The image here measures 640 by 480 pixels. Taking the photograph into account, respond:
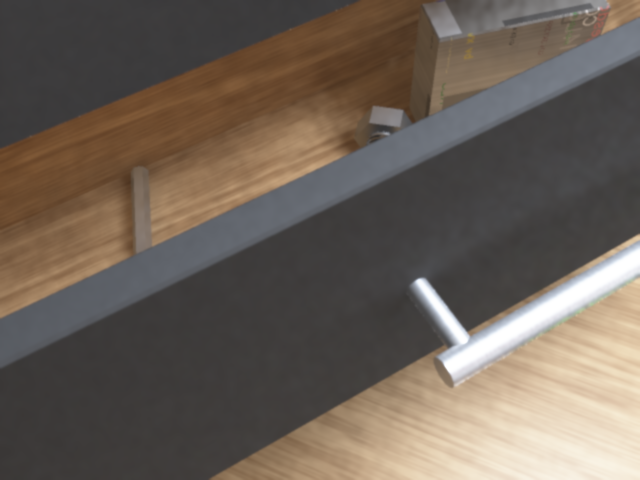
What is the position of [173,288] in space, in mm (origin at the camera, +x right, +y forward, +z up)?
(-34, 173, -11)

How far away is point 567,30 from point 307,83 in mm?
129

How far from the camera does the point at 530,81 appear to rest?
201 millimetres

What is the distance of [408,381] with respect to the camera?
1.588 ft

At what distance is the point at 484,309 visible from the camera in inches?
11.94

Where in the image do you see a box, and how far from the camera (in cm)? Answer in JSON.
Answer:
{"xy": [492, 44], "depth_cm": 32.3}

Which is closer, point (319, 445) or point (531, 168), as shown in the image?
point (531, 168)

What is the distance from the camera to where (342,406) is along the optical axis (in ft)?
1.562

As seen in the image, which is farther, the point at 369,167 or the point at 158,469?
the point at 158,469

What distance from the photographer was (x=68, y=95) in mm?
170

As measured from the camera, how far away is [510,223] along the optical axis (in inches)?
9.82

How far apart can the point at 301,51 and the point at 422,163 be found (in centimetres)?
19.2

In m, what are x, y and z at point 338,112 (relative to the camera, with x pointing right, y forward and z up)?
(0.010, 0.383, 0.066)

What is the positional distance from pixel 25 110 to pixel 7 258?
0.193 meters

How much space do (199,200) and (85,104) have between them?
0.181 meters

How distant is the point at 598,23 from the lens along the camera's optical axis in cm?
32.9

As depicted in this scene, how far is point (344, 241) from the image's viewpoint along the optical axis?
0.199 m
